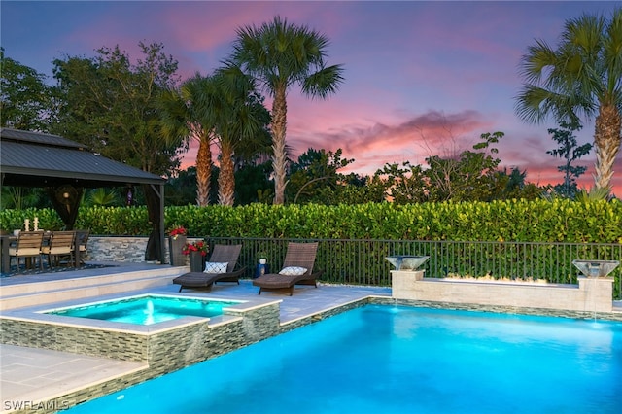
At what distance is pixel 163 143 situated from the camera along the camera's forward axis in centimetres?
2888

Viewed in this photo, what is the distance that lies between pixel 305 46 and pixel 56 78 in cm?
2224

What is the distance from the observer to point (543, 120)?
565 inches

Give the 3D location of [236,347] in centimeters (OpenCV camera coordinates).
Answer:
(-111, 210, 758)

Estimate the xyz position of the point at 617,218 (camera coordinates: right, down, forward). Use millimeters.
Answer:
(6462, 236, 10664)

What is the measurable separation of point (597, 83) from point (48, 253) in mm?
14418

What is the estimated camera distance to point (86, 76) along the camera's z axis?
2847 centimetres

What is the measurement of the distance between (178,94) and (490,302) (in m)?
13.8

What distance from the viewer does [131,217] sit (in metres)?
17.2

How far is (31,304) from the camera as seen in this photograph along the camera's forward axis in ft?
30.9

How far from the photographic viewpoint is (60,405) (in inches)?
197

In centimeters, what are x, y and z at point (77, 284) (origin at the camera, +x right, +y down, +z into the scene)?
(-504, 167, 1091)

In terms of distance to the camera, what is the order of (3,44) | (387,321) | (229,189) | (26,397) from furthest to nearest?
(3,44) → (229,189) → (387,321) → (26,397)

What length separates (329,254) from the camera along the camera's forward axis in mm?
13477

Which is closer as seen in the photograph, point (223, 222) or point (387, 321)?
point (387, 321)

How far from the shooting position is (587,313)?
32.2 ft

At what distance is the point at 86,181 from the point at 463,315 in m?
11.4

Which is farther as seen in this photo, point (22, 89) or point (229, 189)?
point (22, 89)

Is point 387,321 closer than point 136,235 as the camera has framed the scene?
Yes

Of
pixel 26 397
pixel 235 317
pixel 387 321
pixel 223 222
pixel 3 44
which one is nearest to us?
pixel 26 397

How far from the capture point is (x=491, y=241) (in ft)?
38.5

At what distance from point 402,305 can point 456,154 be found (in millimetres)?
9594

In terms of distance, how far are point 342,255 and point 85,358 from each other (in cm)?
795
